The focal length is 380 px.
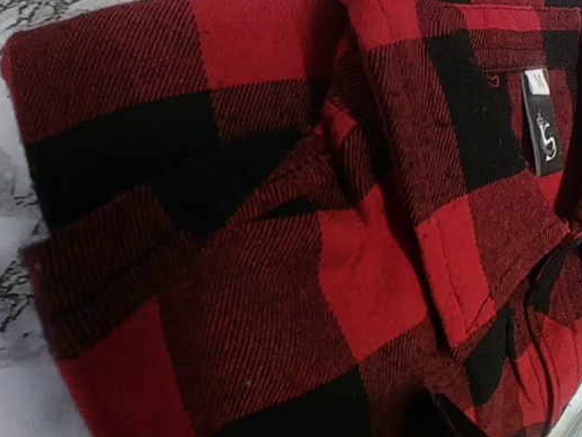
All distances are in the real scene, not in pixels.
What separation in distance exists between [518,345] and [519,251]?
0.044 meters

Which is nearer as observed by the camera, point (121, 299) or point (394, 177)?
point (121, 299)

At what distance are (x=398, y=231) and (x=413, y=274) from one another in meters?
0.011

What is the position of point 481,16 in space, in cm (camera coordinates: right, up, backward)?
(5.7, 6.1, -9.5)

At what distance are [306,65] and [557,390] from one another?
0.509ft

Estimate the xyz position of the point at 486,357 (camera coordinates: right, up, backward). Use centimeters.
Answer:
(5.8, -4.2, -9.9)

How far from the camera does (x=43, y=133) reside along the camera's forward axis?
6.1 centimetres

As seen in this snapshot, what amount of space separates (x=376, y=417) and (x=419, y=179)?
0.055 metres

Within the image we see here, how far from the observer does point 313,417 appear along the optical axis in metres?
0.071

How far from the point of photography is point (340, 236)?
0.080 m

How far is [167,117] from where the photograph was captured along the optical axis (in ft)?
0.231

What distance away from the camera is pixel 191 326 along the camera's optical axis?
6.2cm

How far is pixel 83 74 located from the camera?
63 mm

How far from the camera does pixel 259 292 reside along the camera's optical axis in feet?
0.229

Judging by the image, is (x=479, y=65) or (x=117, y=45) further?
(x=479, y=65)

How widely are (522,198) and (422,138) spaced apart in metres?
0.042

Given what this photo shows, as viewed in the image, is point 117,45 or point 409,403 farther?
point 409,403

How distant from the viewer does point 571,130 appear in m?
0.117

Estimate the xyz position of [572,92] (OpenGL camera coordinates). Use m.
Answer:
(0.111, 0.050, -0.117)

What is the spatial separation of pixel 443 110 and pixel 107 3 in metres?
0.088

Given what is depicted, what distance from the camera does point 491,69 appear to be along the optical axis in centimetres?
9.7
